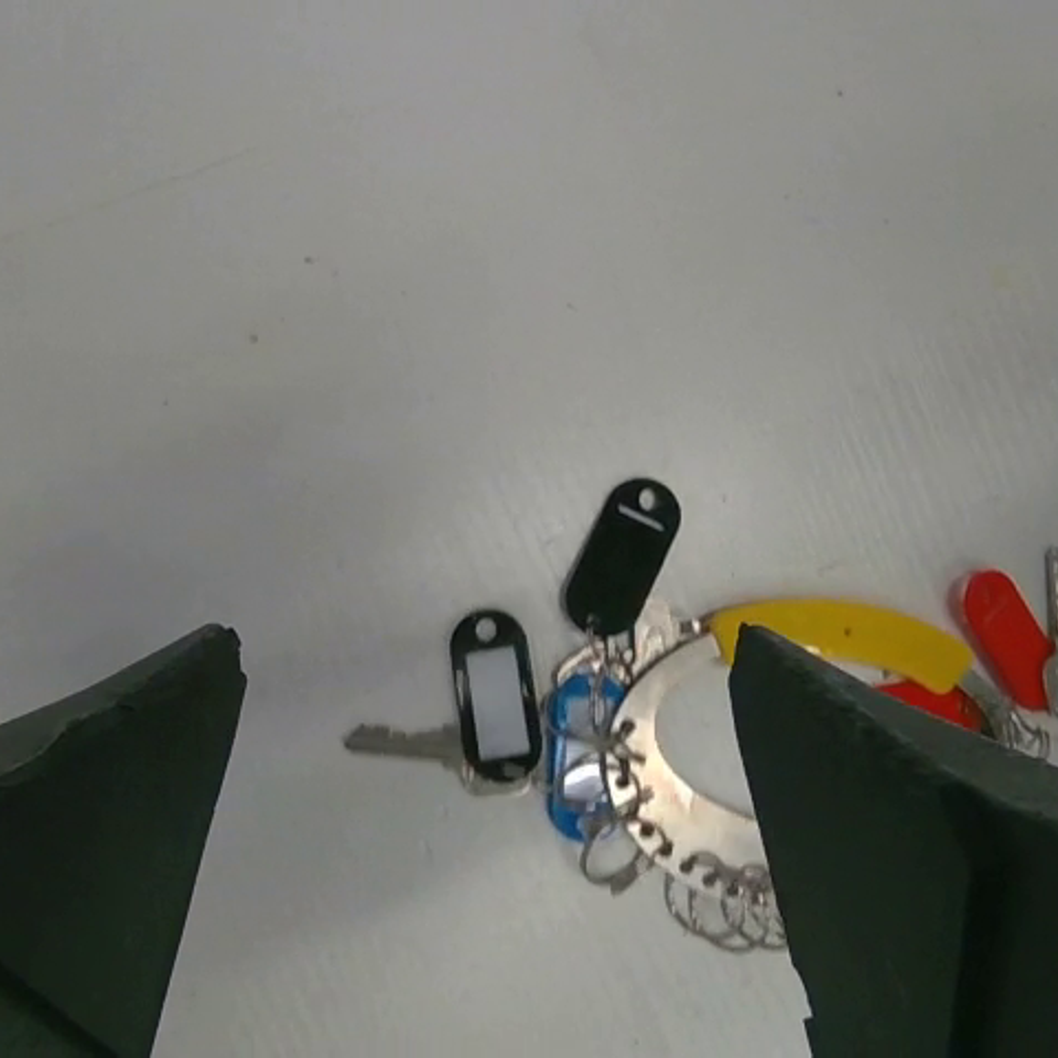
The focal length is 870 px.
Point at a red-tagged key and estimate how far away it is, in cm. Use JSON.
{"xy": [1012, 644], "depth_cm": 26.3}
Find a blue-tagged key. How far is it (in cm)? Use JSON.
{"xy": [578, 792], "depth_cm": 24.6}
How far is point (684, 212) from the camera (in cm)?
25.8
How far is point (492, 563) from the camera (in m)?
0.246
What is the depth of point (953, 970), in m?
0.077
